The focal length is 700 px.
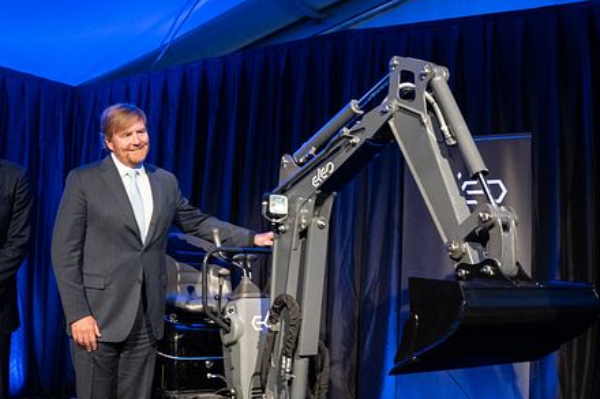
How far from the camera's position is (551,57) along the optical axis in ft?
15.5

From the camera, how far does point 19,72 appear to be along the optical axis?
6283mm

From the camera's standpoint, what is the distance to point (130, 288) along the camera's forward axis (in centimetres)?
309

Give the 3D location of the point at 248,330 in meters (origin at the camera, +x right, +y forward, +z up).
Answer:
(-0.23, 3.13, -0.59)

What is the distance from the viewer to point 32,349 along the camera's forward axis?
6090 mm

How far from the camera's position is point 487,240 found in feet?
7.21

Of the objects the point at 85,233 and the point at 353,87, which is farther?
the point at 353,87

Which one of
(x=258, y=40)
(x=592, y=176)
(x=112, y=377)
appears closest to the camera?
(x=112, y=377)

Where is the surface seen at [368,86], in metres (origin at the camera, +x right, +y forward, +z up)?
(0.52, 5.25, 0.84)

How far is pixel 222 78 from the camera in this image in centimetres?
597

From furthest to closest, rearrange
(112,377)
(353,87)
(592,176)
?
(353,87) > (592,176) > (112,377)

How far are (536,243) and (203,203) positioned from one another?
2.68 m

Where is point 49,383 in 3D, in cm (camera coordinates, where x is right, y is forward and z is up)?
(-222, 613, -164)

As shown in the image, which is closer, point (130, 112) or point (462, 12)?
point (130, 112)

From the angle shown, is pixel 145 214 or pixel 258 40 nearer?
pixel 145 214

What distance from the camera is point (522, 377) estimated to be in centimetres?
445

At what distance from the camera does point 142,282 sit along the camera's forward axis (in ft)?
10.3

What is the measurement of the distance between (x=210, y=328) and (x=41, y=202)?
3.51 m

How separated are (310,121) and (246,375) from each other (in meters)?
2.76

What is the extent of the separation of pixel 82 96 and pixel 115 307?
13.4 feet

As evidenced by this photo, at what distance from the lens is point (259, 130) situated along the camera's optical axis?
569 centimetres

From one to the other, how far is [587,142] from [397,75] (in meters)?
2.45

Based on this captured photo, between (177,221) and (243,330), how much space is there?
724 mm
